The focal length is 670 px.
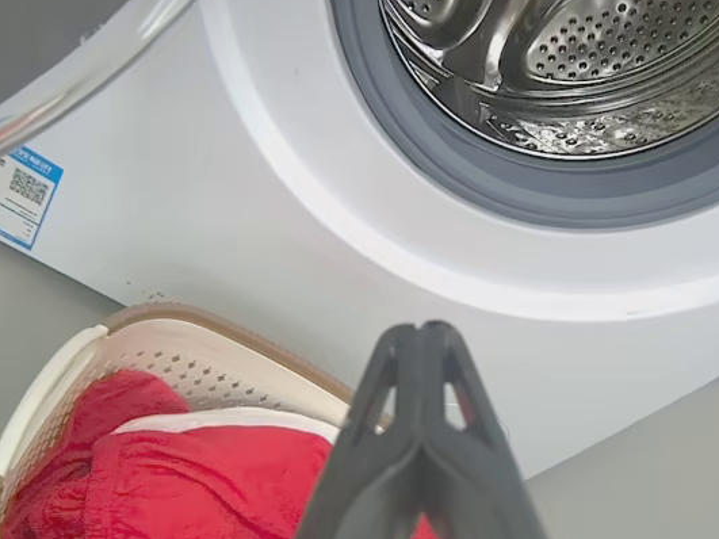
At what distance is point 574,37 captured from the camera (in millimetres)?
784

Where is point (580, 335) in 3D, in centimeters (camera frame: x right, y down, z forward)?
(18.5, 5.5, 54.4)

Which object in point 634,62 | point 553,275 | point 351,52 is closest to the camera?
point 351,52

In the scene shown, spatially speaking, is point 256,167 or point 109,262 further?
point 109,262

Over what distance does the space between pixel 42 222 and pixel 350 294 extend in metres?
0.26

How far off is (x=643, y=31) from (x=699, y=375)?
0.43 meters

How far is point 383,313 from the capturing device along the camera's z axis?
22.39 inches

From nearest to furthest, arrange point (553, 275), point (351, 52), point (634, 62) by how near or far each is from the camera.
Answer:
1. point (351, 52)
2. point (553, 275)
3. point (634, 62)

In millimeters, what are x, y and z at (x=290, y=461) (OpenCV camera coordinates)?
(-52, 144, 505)

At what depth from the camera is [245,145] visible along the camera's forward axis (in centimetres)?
48.8

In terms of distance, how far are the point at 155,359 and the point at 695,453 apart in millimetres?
940

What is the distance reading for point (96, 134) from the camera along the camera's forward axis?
1.678 feet

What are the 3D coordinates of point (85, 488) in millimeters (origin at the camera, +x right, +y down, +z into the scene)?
(-183, 148, 465)

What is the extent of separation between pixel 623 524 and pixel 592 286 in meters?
0.51

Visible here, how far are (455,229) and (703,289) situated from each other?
0.668 feet

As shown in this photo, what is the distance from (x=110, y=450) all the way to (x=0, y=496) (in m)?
0.11

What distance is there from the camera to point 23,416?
38.8cm

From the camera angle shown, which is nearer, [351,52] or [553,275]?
[351,52]

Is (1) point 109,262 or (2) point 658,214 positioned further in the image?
(1) point 109,262

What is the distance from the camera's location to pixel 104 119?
49.9cm

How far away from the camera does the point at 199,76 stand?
46.0cm

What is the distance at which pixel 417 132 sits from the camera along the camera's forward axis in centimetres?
47.6

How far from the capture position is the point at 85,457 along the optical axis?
0.51 meters
